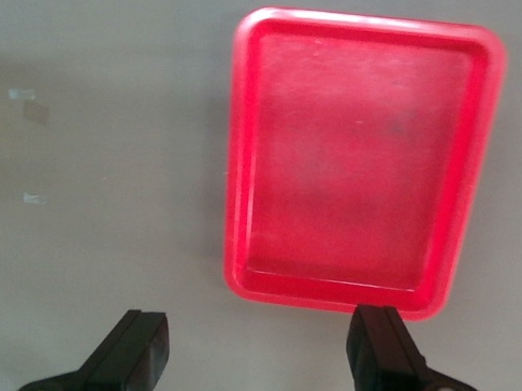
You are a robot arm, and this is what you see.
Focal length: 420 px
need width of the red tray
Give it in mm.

265mm.

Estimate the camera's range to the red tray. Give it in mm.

451mm.

